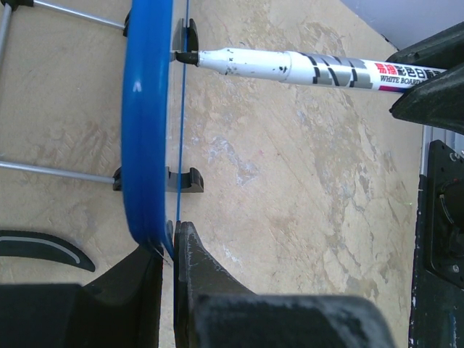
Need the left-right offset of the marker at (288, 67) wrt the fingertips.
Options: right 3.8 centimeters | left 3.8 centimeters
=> right 3.8 centimeters
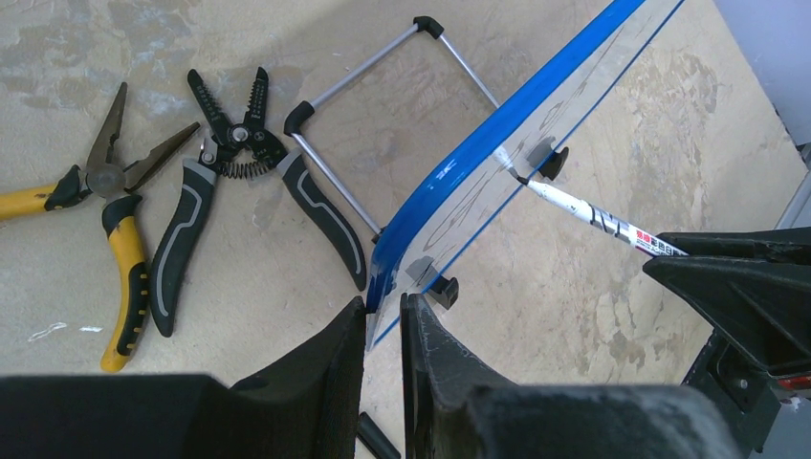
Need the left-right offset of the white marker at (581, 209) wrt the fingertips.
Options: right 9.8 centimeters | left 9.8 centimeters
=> right 9.8 centimeters
